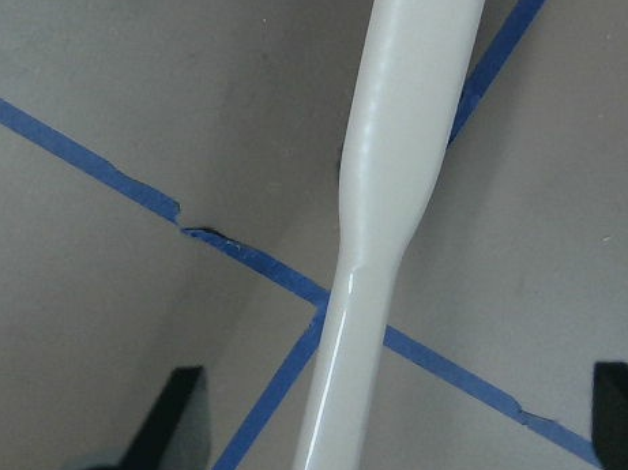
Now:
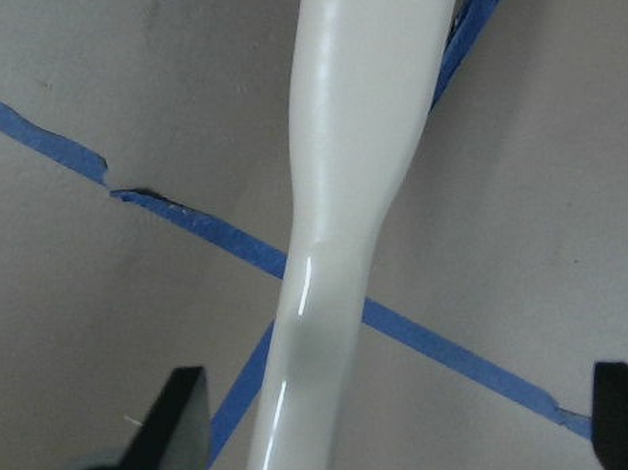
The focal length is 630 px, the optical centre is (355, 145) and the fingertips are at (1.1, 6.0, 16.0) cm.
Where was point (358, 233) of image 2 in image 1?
[388, 259]
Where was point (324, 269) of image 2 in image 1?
[361, 287]
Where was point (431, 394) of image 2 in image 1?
[423, 398]
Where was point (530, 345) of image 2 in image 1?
[501, 358]
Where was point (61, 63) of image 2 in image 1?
[152, 128]
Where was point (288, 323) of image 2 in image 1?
[334, 328]
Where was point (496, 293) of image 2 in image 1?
[475, 316]
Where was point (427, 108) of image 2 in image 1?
[440, 162]
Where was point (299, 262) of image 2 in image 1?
[343, 280]
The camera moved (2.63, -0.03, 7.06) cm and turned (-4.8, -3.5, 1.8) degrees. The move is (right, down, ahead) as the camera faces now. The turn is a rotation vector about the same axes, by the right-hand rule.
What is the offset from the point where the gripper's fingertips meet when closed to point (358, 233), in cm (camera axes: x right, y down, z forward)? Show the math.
In image 1: (388, 259)
Lens distortion: small
Corrected for the turn = (388, 259) rotated by (4.8, 3.5, -1.8) degrees = (429, 204)
Disparity in x = 429 - 358 = 71 px
Pixels from centre = 429 - 355 = 74 px
Depth = (focal length * move right - pixels from centre * move ahead) / disparity = (630 * 2.63 - 74 * 7.06) / 71 = (1656.9 - 522.44) / 71 = 1134.46 / 71 = 16.0 cm
Right of the camera = (x - centre x) * depth / focal length = (358 - 355) * 16.0 / 630 = 0.1 cm
Down from the camera = (y - centre y) * depth / focal length = (233 - 145) * 16.0 / 630 = 2.2 cm
Offset = (right, down, depth) - fingertips = (0.1, 2.2, 16.0) - (1.1, 6.0, 16.0) = (-1.0, -3.8, 0.0) cm
Between the fingers? no
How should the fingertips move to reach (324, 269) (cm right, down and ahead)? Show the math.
In image 1: (361, 287)
Lens distortion: small
Corrected for the turn = (361, 287) rotated by (4.8, 3.5, -1.8) degrees = (403, 232)
Disparity in x = 403 - 324 = 79 px
Pixels from centre = 403 - 355 = 48 px
Depth = (focal length * move right - pixels from centre * move ahead) / disparity = (630 * 2.63 - 48 * 7.06) / 79 = (1656.9 - 338.88) / 79 = 1318.02 / 79 = 16.7 cm
Right of the camera = (x - centre x) * depth / focal length = (324 - 355) * 16.7 / 630 = -0.8 cm
Down from the camera = (y - centre y) * depth / focal length = (269 - 145) * 16.7 / 630 = 3.3 cm
Offset = (right, down, depth) - fingertips = (-0.8, 3.3, 16.7) - (1.1, 6.0, 16.0) = (-1.9, -2.7, 0.7) cm
Between the fingers? no
